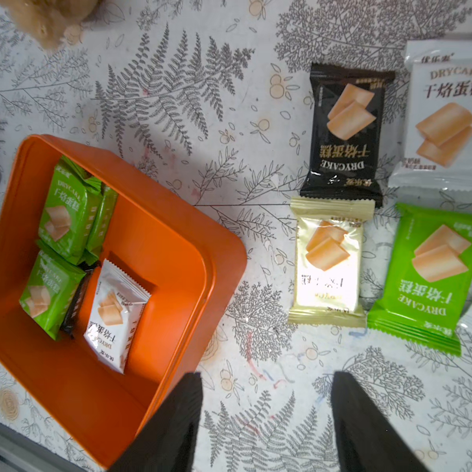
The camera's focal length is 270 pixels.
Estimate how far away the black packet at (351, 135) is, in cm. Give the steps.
Real size ≈ 4.2 cm
Edge pixels: (312, 132), (379, 138)
Size in the image = √((379 − 312)² + (138 − 132)²) = 67 px
Depth = focal length × real size / size in the image = 270 × 4.2 / 67 = 16.9 cm
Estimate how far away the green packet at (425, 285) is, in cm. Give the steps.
Real size ≈ 7.8 cm
Edge pixels: (411, 340), (446, 211)
Size in the image = √((446 − 411)² + (340 − 211)²) = 134 px
Depth = focal length × real size / size in the image = 270 × 7.8 / 134 = 15.7 cm
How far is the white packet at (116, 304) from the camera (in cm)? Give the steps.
Real size ≈ 8.0 cm
Edge pixels: (98, 357), (127, 275)
Size in the image = √((127 − 98)² + (357 − 275)²) = 87 px
Depth = focal length × real size / size in the image = 270 × 8.0 / 87 = 24.8 cm
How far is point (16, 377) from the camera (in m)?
0.217
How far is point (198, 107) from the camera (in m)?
0.216
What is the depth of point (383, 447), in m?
0.062
